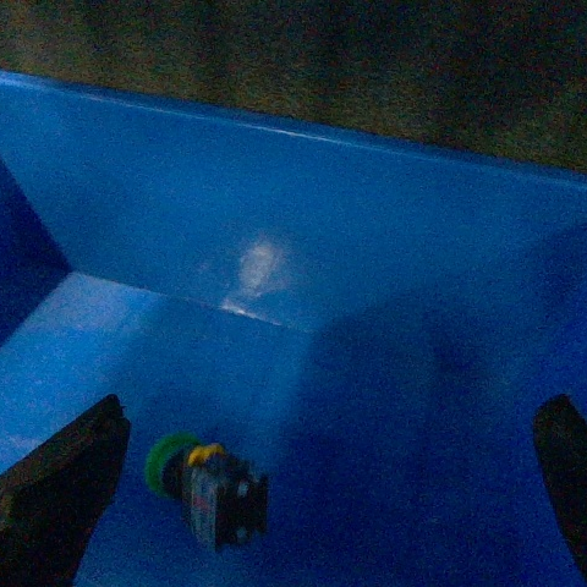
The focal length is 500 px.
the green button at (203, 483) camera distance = 23.4 centimeters
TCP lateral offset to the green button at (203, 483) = left by 5.0 centimeters
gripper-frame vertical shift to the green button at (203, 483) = down by 12.1 centimeters
